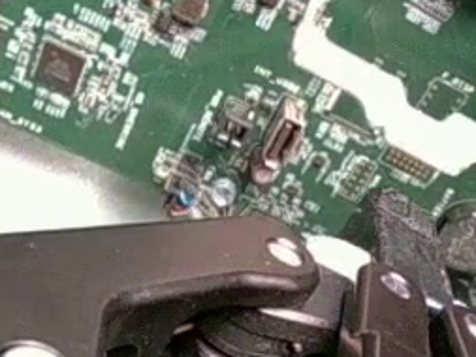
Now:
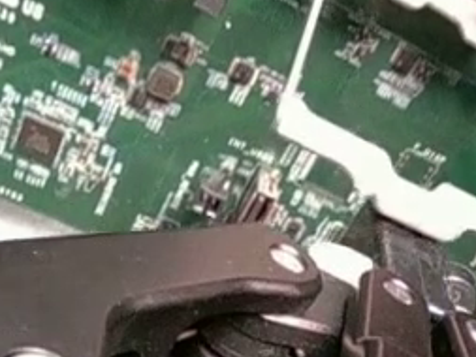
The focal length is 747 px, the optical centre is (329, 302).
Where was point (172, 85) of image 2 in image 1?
[197, 8]
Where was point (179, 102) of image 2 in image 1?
[204, 27]
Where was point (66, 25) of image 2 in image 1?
out of view
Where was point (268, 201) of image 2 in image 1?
[294, 130]
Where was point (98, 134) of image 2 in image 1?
[121, 61]
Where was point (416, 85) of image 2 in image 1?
[447, 9]
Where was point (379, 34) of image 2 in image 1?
out of view
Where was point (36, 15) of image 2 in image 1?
out of view
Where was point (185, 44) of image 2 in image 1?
out of view
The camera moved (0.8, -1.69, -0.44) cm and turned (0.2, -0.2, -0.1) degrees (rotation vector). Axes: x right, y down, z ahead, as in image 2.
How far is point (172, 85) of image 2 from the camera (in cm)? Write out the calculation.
In image 1: (197, 8)
Lens distortion: small
With the camera's turn undone = (197, 8) rotated by (-0.2, 0.2, 0.1) degrees = (200, 11)
Parallax in y = 11 - 85 = -74 px
Pixels from centre = 11 - 302 = -291 px
Depth = (focal length * move down - pixels from centre * move ahead) / parallax = (747 * (-1.69) - (-291) * (-0.44)) / (-74) = (-1262.43 - 128.04) / (-74) = -1390.47 / (-74) = 18.8 cm
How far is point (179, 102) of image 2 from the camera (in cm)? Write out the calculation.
In image 1: (204, 27)
Lens distortion: small
With the camera's turn undone = (204, 27) rotated by (-0.2, 0.2, 0.1) degrees = (207, 30)
Parallax in y = 30 - 102 = -72 px
Pixels from centre = 30 - 302 = -272 px
Depth = (focal length * move down - pixels from centre * move ahead) / parallax = (747 * (-1.69) - (-272) * (-0.44)) / (-72) = (-1262.43 - 119.68) / (-72) = -1382.11 / (-72) = 19.2 cm
